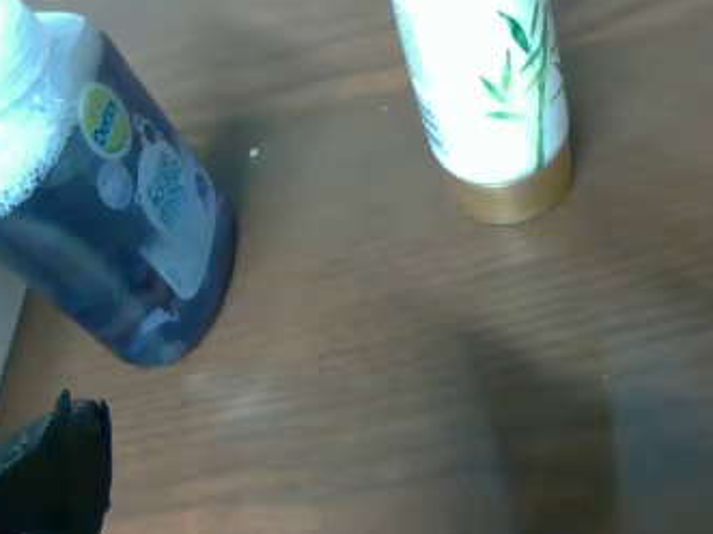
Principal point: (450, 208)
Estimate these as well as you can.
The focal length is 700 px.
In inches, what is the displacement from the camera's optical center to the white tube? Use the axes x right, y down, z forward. (0.2, -2.0, 7.2)
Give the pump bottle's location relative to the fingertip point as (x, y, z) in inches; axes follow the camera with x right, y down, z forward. (-4.1, -1.6, 3.9)
